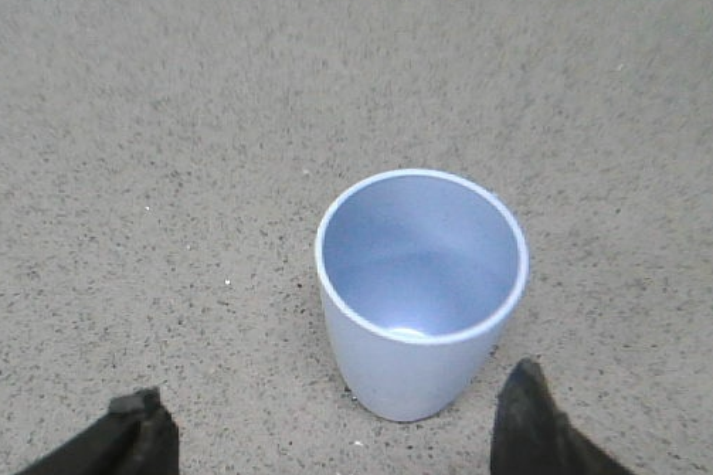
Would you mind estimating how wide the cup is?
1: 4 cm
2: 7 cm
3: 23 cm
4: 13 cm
2

